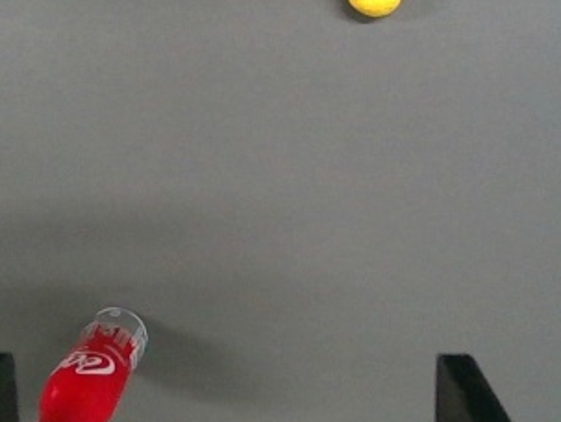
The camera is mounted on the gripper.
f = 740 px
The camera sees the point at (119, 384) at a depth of 539 mm.
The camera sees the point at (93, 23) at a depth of 561 mm.
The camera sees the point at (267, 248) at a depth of 609 mm.
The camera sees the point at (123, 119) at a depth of 580 mm.
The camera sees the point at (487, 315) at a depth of 624 mm.
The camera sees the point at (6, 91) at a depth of 576 mm.
